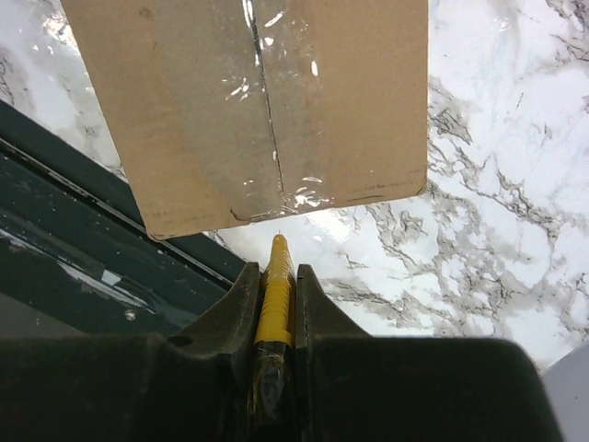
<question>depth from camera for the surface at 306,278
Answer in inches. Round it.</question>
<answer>The camera is 5 in from the surface at 306,278.</answer>
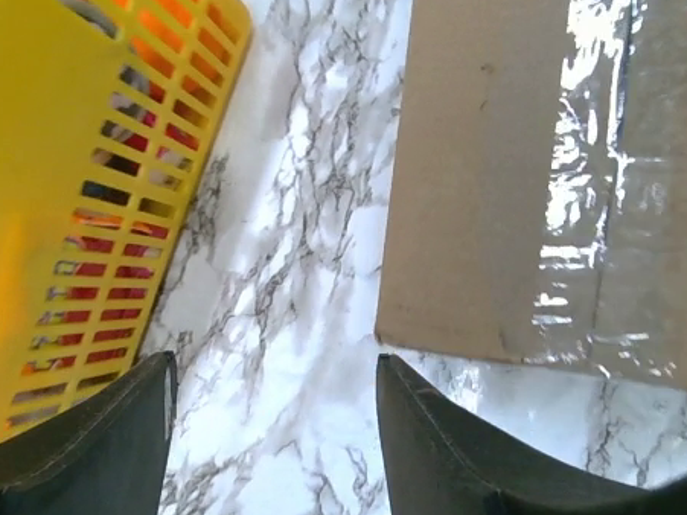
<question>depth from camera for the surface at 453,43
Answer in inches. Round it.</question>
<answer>The camera is 9 in from the surface at 453,43.</answer>
